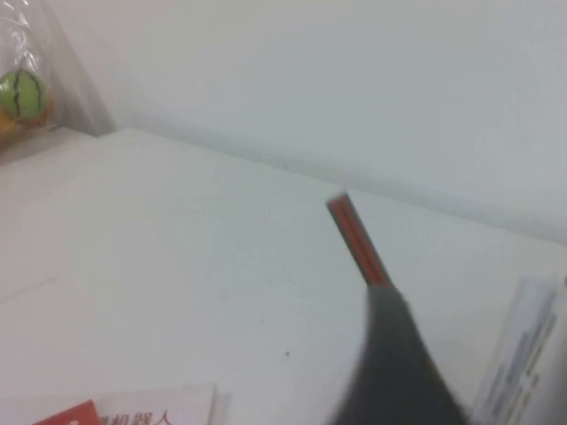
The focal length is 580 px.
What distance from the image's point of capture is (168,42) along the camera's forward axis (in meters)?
0.690

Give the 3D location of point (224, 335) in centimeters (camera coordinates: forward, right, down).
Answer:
(41.1, -4.2, 8.7)

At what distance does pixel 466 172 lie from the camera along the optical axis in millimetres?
510

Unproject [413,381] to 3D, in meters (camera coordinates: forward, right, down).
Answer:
(0.077, 0.017, 0.022)

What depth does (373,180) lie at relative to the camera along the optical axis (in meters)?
0.583

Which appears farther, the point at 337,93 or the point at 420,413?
the point at 337,93

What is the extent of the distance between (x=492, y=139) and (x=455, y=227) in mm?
82

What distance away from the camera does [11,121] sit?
2.747 ft

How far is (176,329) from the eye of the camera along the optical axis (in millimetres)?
426

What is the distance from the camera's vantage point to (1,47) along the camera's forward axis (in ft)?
2.797

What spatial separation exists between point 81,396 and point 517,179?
369mm

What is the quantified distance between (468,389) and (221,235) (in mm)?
278

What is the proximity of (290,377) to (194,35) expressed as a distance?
0.431 m

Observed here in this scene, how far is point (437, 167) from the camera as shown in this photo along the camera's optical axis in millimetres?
527

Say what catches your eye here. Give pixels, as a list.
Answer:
- blurred pen barrel (544, 365)

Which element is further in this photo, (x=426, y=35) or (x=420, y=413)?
(x=426, y=35)

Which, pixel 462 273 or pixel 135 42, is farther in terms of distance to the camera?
pixel 135 42

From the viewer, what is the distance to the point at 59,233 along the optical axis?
0.601 metres
